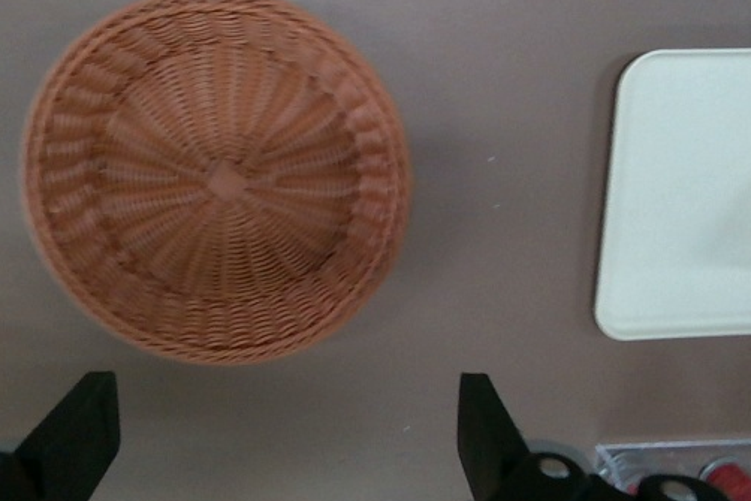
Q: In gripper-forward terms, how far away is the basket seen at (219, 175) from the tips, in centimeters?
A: About 32.3 cm.
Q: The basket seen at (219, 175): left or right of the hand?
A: Looks like left.
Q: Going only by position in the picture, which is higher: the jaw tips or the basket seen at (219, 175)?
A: In the picture, the basket seen at (219, 175) appears higher than the jaw tips.
